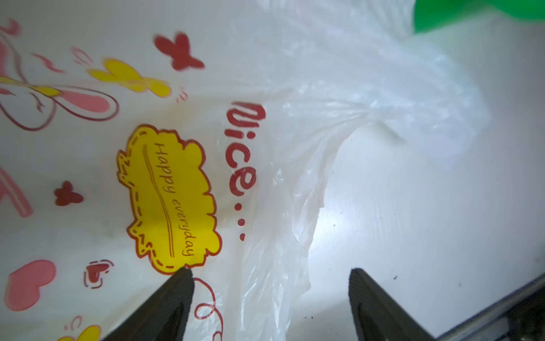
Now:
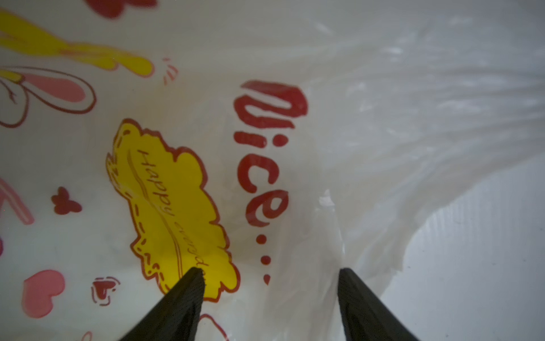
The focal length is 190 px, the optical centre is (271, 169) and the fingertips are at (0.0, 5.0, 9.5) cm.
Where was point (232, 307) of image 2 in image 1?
[215, 266]
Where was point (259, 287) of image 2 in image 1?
[237, 244]
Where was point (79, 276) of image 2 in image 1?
[72, 263]
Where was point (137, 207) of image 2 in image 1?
[138, 193]
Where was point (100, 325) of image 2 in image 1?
[90, 308]
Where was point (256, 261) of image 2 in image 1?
[235, 223]
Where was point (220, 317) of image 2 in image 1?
[207, 276]
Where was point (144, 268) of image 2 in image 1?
[138, 248]
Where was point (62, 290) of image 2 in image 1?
[52, 279]
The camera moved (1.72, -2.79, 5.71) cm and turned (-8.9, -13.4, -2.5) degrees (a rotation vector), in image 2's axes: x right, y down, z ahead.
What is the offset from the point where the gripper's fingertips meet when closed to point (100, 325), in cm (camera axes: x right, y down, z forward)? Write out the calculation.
In image 1: (90, 308)
Lens distortion: small
Without the rotation = (90, 308) rotated by (8.9, 13.4, 2.5) degrees = (167, 245)
Parallax in y = 245 − 325 = -80 px
Pixels from centre = 245 − 169 = 76 px
Depth = (focal length × move down − pixels from centre × move ahead) ÷ parallax = (190 × (-2.79) − 76 × 5.71) ÷ (-80) = (-530.1 − 433.96) ÷ (-80) = -964.06 ÷ (-80) = 12.1 cm
Right of the camera ≈ -11.0 cm
Down from the camera ≈ 9.3 cm
Offset = (right, down, depth) − fingertips = (-11.0, 9.3, 12.1) − (0.0, 5.0, 9.5) = (-11.0, 4.3, 2.6) cm
Is that point where the fingertips would close? no
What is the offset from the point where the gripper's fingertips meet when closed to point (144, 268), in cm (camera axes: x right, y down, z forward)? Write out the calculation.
In image 1: (138, 248)
Lens distortion: small
Without the rotation = (138, 248) rotated by (8.9, 13.4, 2.5) degrees = (198, 204)
Parallax in y = 204 − 268 = -64 px
Pixels from centre = 204 − 169 = 35 px
Depth = (focal length × move down − pixels from centre × move ahead) ÷ parallax = (190 × (-2.79) − 35 × 5.71) ÷ (-64) = (-530.1 − 199.85) ÷ (-64) = -729.95 ÷ (-64) = 11.4 cm
Right of the camera ≈ -7.6 cm
Down from the camera ≈ 5.5 cm
Offset = (right, down, depth) − fingertips = (-7.6, 5.5, 11.4) − (0.0, 5.0, 9.5) = (-7.6, 0.5, 1.9) cm
Is that point where the fingertips would close? no
